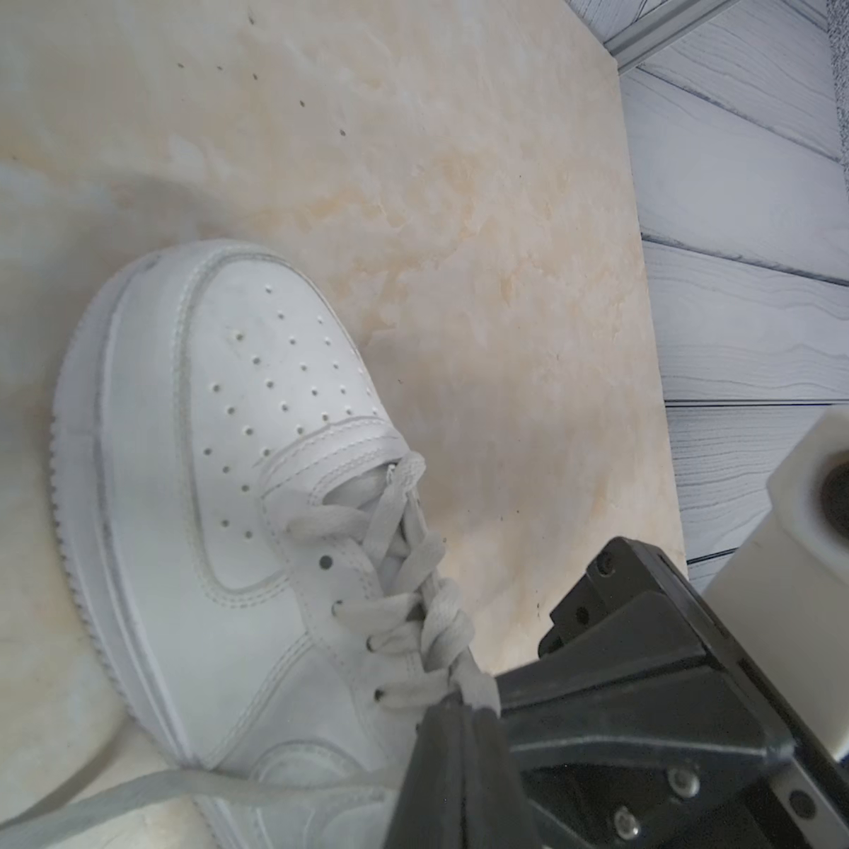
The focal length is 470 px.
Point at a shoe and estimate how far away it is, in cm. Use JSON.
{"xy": [281, 626], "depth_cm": 13.0}
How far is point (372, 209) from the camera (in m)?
0.25
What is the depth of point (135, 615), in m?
0.13
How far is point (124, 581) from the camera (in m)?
0.13
